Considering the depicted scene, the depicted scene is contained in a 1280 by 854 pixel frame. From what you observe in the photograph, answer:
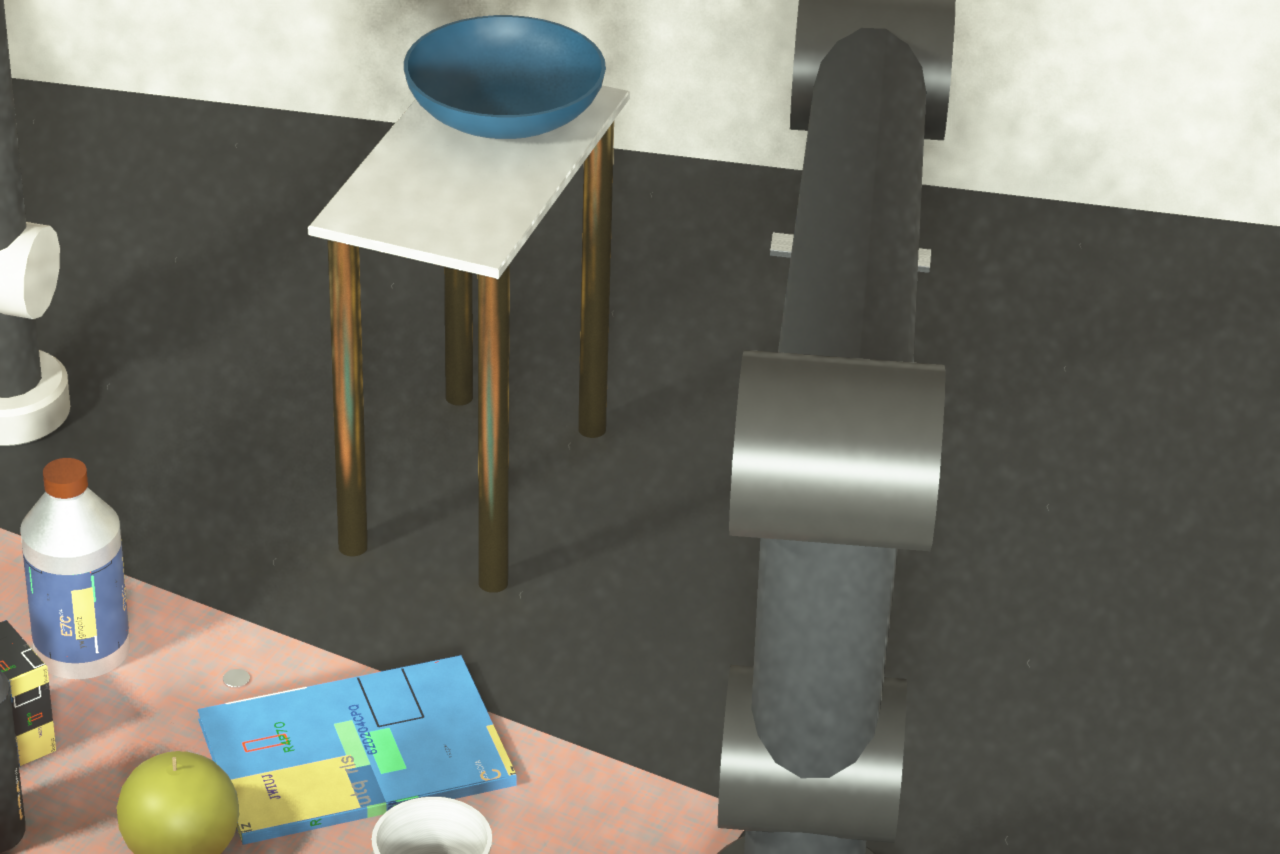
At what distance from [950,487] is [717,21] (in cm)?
52.8

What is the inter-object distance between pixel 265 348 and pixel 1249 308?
2.718ft

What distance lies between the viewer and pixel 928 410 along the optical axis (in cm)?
175.5

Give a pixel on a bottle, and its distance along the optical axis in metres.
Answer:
[75,576], 2.273 metres

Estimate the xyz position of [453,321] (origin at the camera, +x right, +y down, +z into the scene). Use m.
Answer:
(-0.147, -0.083, 2.562)

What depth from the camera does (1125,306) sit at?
9.022 feet

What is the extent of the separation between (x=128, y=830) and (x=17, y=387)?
0.52 metres

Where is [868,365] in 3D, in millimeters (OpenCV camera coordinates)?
(125, -34, 1782)

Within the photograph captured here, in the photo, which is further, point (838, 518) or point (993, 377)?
point (993, 377)

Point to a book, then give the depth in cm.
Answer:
(355, 748), 226.3 cm

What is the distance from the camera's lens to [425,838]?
212.5cm

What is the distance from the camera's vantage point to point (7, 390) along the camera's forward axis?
253.8cm

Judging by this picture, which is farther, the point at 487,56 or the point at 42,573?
the point at 487,56

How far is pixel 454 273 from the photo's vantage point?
8.314ft

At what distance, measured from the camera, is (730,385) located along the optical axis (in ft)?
8.67

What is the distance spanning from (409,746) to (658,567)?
0.28 meters

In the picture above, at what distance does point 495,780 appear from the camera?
7.357 ft

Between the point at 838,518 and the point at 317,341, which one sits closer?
the point at 838,518

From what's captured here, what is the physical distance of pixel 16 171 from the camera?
2441mm
